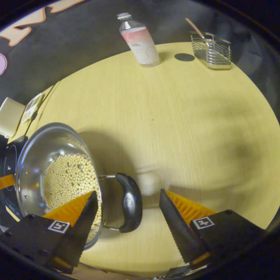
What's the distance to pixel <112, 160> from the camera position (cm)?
22.1

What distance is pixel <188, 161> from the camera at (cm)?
18.5

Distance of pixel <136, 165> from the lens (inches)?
8.1

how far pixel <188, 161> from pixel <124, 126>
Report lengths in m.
0.136

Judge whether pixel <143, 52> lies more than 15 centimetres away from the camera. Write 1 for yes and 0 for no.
1

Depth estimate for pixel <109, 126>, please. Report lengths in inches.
9.8

